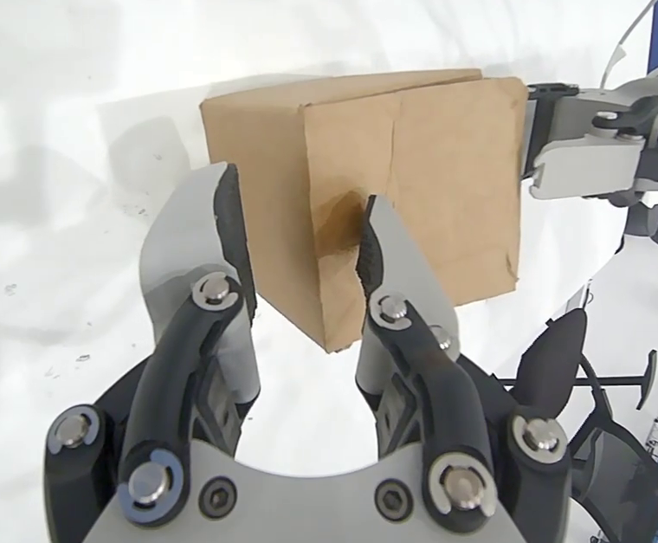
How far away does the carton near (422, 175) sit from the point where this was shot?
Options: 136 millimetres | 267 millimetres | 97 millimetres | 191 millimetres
136 millimetres
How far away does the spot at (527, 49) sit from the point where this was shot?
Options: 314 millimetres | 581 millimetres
314 millimetres
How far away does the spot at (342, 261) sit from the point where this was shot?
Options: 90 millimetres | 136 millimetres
136 millimetres
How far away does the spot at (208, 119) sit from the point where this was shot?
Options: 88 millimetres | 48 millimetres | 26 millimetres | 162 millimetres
162 millimetres
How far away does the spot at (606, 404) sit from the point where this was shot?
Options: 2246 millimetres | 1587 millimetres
1587 millimetres
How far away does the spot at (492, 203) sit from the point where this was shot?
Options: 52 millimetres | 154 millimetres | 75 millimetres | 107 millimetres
154 millimetres
